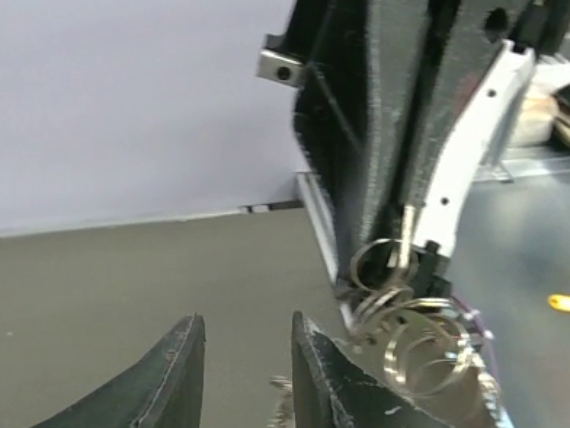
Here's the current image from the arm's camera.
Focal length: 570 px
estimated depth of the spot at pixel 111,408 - 3.2 inches.
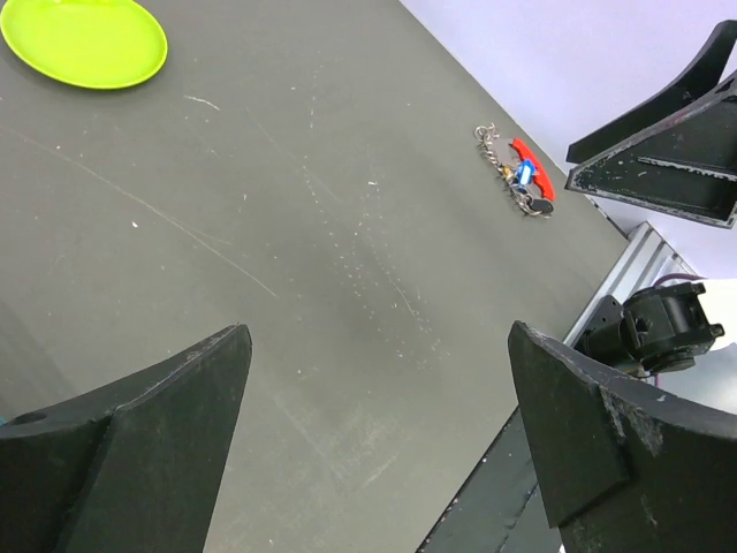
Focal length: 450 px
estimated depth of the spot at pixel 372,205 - 21.8 inches.
